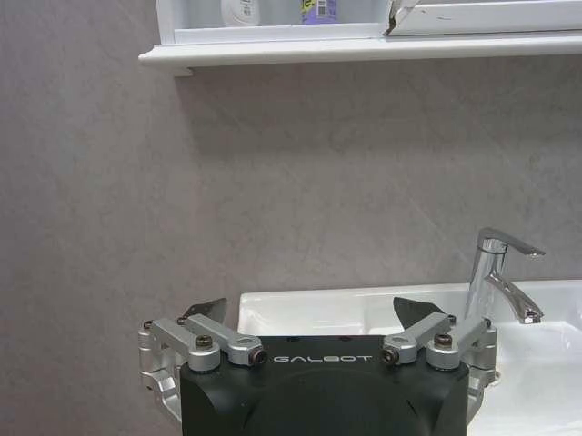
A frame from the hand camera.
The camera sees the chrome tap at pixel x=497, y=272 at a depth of 53.6 cm.
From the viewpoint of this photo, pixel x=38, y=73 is 53.6 cm away.
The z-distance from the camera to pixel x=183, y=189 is 58.7 cm.
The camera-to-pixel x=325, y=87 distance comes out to 54.4 cm.
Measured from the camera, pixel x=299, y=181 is 58.6 cm away.
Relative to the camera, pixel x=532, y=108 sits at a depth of 55.9 cm.
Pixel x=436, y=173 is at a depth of 58.6 cm.
